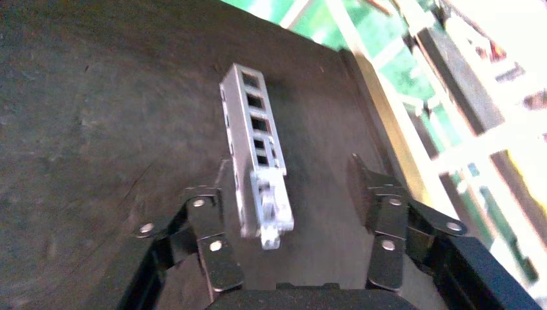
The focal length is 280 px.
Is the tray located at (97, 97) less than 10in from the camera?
Yes.

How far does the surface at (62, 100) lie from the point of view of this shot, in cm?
16.1cm.

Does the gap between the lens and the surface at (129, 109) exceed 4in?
Yes.

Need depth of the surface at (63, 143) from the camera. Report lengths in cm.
15.4cm.

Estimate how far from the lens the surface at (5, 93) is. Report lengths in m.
0.147m.

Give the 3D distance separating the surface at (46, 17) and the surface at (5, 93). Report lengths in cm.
6.0cm.

